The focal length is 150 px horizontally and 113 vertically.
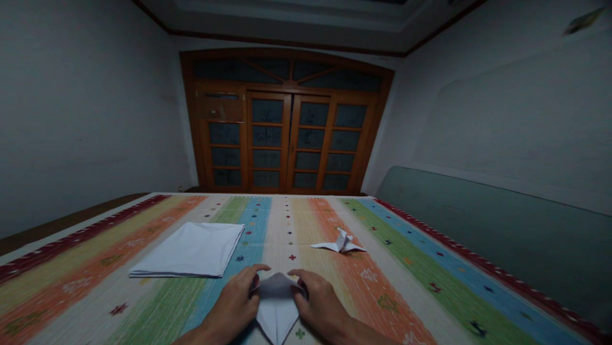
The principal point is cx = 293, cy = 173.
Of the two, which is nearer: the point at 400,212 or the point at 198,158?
the point at 400,212

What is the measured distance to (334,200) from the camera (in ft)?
2.898

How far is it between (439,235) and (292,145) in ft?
6.123

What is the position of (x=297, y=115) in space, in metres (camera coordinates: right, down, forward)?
(0.060, -1.030, 1.992)

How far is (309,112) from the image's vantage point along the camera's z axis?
1981mm

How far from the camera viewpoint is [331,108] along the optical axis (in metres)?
1.944

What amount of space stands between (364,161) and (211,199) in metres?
2.291

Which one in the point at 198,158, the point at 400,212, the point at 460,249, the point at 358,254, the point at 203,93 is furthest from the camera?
the point at 198,158

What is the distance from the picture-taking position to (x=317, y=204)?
811mm

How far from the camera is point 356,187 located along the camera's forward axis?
2.566 m

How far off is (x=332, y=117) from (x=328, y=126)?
0.493 ft

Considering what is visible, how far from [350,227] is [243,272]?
1.503 feet

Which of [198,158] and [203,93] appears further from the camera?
[198,158]

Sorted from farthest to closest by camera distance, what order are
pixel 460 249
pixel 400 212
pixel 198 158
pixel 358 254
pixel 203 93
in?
pixel 198 158 → pixel 203 93 → pixel 400 212 → pixel 460 249 → pixel 358 254

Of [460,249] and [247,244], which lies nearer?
[247,244]

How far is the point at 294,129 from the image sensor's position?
2.108 metres

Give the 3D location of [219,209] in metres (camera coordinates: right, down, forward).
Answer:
(-0.345, 0.224, 0.700)

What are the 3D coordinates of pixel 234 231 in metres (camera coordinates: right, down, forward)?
(-0.203, 0.269, 0.517)

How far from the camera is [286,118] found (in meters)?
2.037

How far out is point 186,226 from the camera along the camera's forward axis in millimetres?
541

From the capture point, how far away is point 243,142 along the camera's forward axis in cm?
218.8

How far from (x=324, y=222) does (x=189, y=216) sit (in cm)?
57.3

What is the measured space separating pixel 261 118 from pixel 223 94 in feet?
1.808
